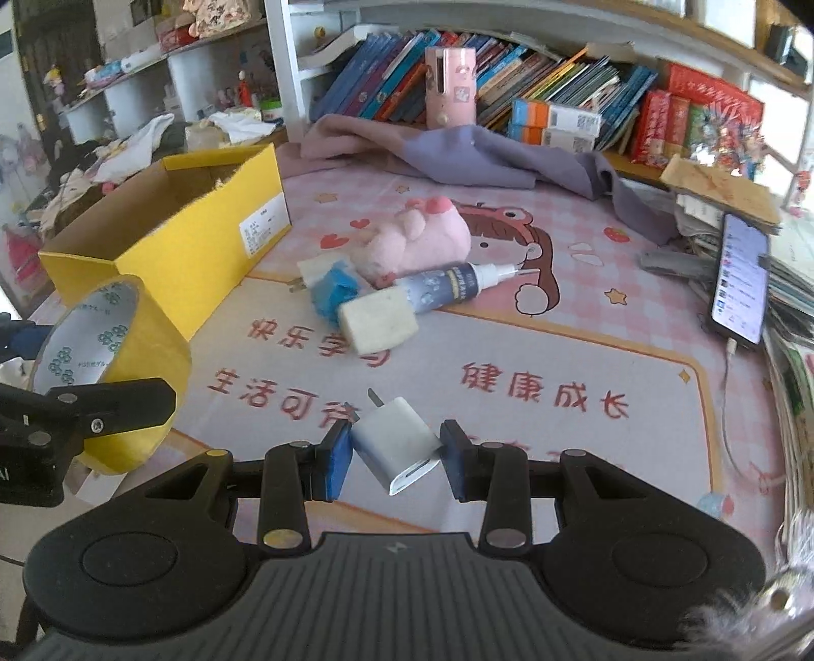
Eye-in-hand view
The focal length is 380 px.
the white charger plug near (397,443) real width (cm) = 2.6
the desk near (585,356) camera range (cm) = 29.0
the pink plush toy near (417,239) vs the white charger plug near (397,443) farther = pink plush toy
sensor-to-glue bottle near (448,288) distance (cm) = 31.9
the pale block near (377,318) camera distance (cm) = 28.6
